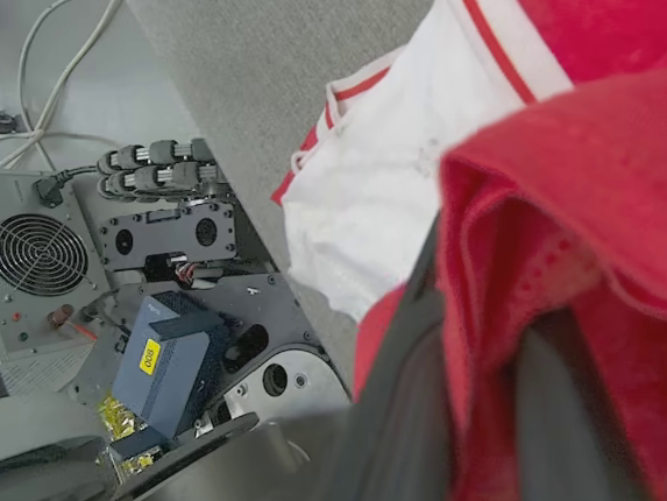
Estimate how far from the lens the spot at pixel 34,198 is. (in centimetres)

87.6 centimetres

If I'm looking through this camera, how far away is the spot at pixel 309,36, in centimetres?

22.4 centimetres

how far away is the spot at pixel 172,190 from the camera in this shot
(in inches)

20.9 inches

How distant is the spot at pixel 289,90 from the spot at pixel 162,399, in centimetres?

36.4 centimetres

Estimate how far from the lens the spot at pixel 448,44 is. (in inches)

6.1 inches

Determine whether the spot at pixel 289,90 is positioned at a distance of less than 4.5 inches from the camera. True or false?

false

